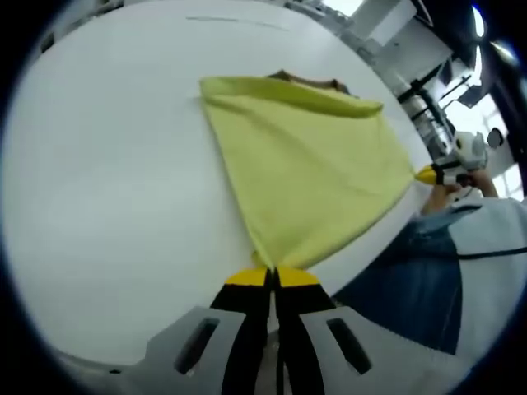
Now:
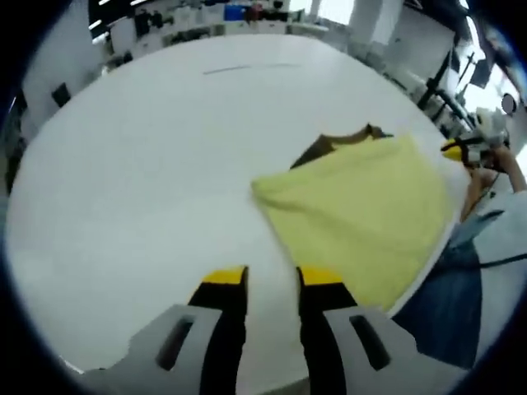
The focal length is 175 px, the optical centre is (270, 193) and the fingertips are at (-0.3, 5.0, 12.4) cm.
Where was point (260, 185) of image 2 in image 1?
[208, 84]
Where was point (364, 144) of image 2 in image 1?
[326, 91]
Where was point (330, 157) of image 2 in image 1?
[288, 84]
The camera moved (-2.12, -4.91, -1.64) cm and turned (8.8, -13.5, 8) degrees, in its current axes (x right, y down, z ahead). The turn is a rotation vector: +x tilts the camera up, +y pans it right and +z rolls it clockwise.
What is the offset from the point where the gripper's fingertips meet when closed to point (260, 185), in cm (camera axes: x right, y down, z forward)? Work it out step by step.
Match in image 1: (208, 84)
Lens distortion: too large to triangulate
Estimated depth ≈ 18.9 cm
Right of the camera = (x - centre x) * depth / focal length = (260 - 270) * 18.9 / 175 = -1.1 cm
Down from the camera = (y - centre y) * depth / focal length = (185 - 193) * 18.9 / 175 = -0.9 cm
From the fingertips = (right, down, depth) - fingertips = (-1.1, -0.9, 18.9) - (-0.3, 5.0, 12.4) = (-0.8, -5.9, 6.5) cm
If I closed now, would that point be between the fingertips? no
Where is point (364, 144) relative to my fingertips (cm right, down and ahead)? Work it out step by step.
Match in image 1: (326, 91)
Lens distortion: too large to triangulate
Estimated depth ≈ 24.9 cm
Right of the camera ≈ 15.4 cm
Down from the camera ≈ -8.0 cm
From the fingertips = (right, down, depth) - fingertips = (15.4, -8.0, 24.9) - (-0.3, 5.0, 12.4) = (15.7, -13.0, 12.5) cm
If I closed now, would that point be between the fingertips? no
